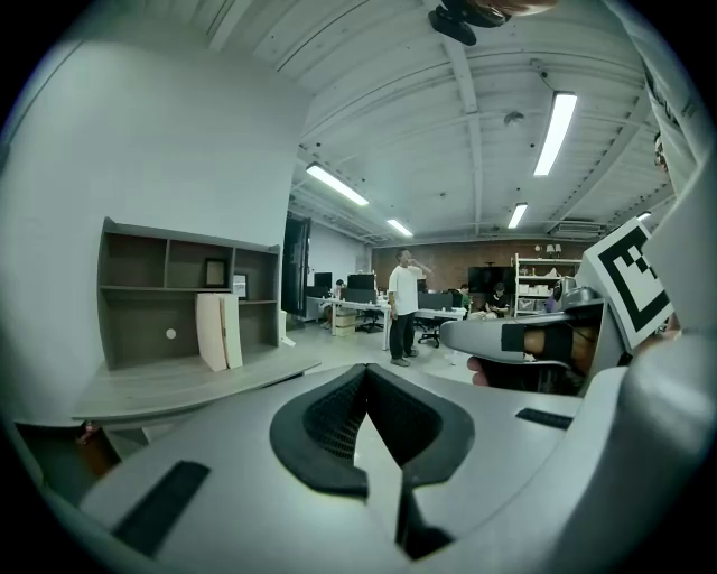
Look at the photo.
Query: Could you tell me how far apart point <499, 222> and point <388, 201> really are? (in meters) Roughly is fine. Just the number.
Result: 2.9
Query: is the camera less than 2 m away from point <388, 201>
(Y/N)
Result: N
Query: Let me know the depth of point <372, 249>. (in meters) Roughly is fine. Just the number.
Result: 5.6
